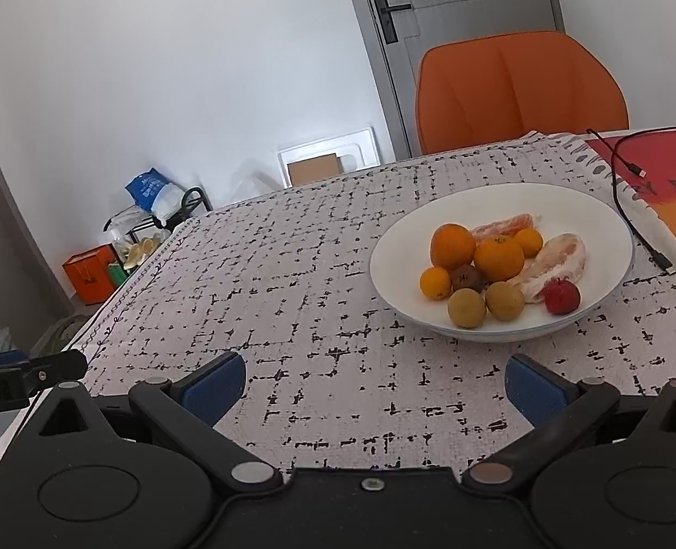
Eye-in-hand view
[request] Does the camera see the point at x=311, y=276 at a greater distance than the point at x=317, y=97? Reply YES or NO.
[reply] NO
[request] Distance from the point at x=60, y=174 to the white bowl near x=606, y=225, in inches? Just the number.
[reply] 109.7
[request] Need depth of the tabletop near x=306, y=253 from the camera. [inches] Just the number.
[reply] 17.4
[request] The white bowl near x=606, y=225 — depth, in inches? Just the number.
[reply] 10.6
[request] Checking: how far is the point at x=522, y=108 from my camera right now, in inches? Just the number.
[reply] 30.1
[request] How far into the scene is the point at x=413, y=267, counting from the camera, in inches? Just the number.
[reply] 13.2
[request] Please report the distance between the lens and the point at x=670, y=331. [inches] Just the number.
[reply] 7.9
